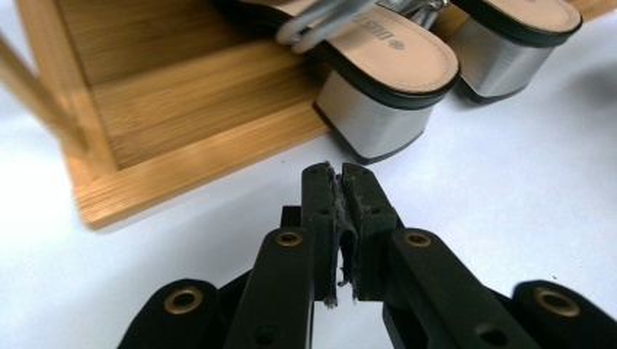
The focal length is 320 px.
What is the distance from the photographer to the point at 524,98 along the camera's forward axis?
0.231 metres

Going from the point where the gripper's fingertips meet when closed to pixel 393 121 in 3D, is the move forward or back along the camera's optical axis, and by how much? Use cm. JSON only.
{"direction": "forward", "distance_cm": 3.4}

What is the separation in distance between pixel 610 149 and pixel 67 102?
343 mm

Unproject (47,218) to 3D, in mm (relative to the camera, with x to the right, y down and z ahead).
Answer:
(-122, 20, 146)

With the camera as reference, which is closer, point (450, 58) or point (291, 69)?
point (450, 58)

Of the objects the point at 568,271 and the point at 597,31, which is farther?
the point at 597,31

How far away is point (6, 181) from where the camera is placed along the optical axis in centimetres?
15.1

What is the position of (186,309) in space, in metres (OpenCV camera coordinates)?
(-0.022, 0.024, 0.056)

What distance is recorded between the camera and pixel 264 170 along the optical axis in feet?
0.568

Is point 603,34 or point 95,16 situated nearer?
point 95,16

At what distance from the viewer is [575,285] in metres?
0.170

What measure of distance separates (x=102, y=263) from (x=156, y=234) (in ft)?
0.081

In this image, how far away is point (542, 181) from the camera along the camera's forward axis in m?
0.199

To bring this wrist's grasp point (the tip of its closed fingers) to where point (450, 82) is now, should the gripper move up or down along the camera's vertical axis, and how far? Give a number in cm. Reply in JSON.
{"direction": "up", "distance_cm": 4.8}

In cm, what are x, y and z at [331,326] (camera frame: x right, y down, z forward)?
(1.0, 6.9, 14.3)

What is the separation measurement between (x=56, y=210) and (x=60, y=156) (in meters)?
0.030

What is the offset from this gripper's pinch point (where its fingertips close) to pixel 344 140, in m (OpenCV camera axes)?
(0.010, -0.026, 0.058)

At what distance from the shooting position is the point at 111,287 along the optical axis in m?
0.137

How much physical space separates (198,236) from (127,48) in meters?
0.127

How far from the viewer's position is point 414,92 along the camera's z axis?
0.429 feet

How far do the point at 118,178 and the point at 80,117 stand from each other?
42mm

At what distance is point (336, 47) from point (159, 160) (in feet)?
0.333

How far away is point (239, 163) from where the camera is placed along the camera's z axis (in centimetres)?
16.5

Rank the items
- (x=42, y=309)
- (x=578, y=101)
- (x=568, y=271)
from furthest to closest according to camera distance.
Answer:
(x=578, y=101), (x=568, y=271), (x=42, y=309)

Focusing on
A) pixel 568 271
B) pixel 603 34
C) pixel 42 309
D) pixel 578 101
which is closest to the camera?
pixel 42 309

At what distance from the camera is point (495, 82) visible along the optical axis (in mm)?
195

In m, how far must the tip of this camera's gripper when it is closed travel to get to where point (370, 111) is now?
0.054
